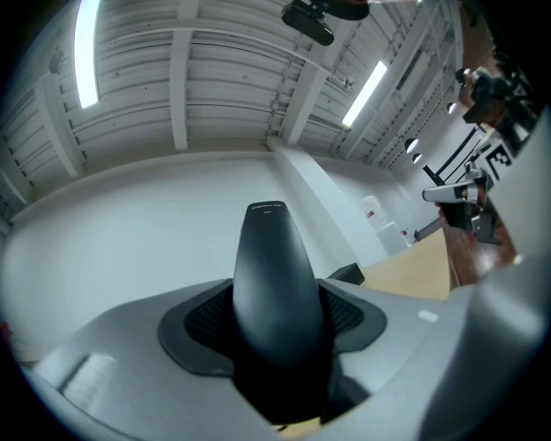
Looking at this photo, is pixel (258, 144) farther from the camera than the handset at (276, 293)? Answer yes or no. yes
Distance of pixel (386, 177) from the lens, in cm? about 333.5 centimeters
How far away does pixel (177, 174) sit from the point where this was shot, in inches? about 45.0 inches
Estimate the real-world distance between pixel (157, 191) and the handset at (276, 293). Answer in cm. about 146.6 centimeters
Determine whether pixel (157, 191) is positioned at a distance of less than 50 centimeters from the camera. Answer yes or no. no
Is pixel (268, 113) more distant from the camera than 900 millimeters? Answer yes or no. yes
